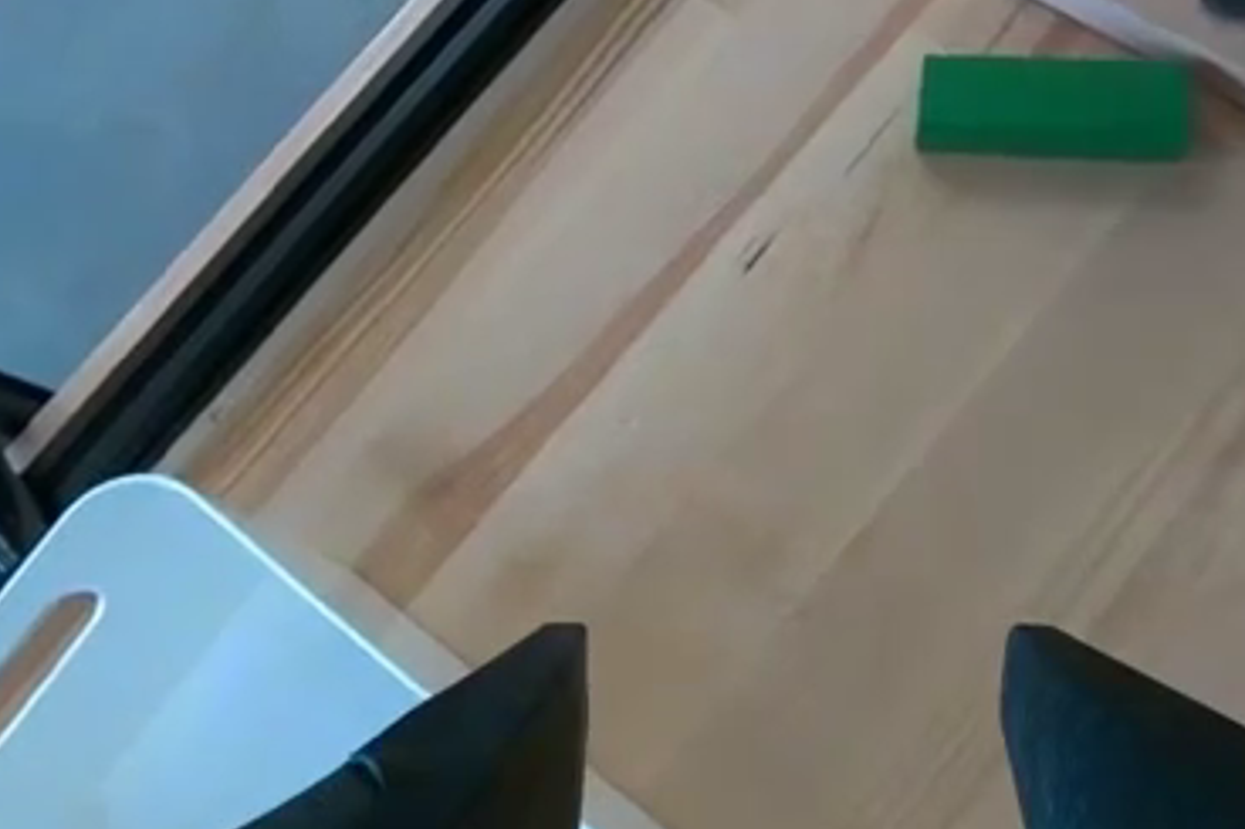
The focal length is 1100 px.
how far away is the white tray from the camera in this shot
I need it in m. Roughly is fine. Around 0.32 meters
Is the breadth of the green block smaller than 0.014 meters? Nope
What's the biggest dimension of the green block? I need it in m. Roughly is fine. Around 0.07 meters
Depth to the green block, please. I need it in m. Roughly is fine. Around 0.31 meters
